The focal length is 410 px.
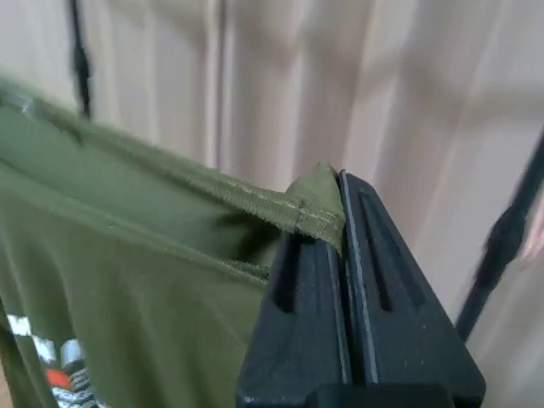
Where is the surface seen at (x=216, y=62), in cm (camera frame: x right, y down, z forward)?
(-10.9, -27.9, 81.9)

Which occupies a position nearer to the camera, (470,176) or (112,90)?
(470,176)

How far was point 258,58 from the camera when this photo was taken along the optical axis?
0.762m

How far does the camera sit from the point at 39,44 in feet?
3.421

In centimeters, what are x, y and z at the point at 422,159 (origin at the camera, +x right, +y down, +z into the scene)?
(26.2, -7.8, 70.1)

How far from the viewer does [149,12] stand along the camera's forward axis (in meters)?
0.822

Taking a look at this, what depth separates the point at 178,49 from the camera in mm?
832

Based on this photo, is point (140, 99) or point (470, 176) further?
point (140, 99)

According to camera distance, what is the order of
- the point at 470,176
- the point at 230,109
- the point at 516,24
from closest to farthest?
the point at 516,24 → the point at 470,176 → the point at 230,109

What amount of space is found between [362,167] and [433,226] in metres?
0.172

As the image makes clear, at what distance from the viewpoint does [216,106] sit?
2.865 ft

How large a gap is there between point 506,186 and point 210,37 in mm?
602

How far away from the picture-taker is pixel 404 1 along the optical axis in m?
0.607

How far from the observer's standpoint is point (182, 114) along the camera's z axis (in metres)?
0.911

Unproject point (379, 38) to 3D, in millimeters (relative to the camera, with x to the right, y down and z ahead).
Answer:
(172, -267, 649)

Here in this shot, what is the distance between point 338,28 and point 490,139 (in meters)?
0.302

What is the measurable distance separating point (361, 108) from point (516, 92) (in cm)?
24.7

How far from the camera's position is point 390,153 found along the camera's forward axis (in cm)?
73.1

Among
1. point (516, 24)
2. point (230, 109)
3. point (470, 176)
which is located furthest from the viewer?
point (230, 109)

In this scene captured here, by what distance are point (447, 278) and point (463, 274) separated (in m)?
0.035

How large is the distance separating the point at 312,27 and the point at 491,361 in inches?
29.70

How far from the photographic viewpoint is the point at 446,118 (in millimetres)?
645

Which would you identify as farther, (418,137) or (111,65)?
(111,65)
